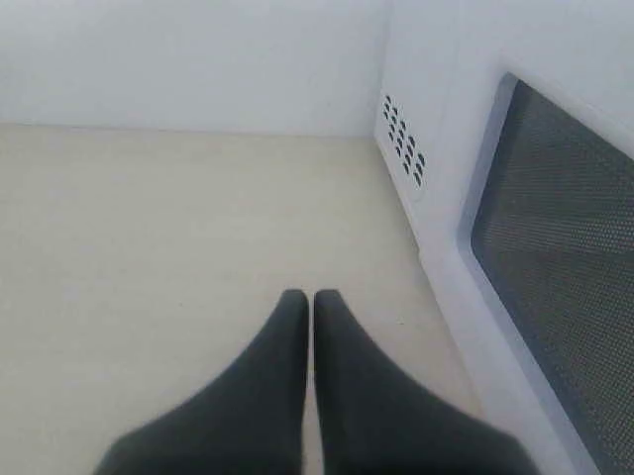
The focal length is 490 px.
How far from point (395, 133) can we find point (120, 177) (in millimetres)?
321

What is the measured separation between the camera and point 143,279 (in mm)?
417

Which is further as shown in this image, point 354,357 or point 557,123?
point 557,123

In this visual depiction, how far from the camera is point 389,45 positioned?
60.3cm

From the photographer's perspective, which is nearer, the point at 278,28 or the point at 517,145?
the point at 517,145

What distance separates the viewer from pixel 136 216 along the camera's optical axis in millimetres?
499

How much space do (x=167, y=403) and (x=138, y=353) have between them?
0.164 feet

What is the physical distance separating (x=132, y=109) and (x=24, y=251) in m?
0.287

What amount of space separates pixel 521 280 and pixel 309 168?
362mm

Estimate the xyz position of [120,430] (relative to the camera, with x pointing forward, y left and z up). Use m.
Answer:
(0.298, 0.118, -0.130)

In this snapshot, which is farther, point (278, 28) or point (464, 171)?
point (278, 28)

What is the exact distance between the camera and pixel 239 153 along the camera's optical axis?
25.36 inches

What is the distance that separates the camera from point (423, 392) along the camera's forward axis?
2.78 inches

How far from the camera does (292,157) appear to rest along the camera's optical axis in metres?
0.643

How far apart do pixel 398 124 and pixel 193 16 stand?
0.934 ft

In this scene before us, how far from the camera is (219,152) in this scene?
0.640m

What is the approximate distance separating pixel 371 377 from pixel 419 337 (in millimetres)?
322

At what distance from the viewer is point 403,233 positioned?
1.660 feet

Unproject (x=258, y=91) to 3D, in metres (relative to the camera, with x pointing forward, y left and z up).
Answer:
(0.659, 0.077, 0.168)

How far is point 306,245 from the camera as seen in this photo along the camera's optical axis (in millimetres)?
474

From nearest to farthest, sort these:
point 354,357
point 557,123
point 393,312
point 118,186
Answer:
point 354,357, point 557,123, point 393,312, point 118,186

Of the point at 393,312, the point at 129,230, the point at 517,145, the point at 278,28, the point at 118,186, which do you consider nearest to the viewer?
the point at 517,145

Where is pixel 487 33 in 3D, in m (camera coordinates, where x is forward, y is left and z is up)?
(0.331, -0.116, 0.123)
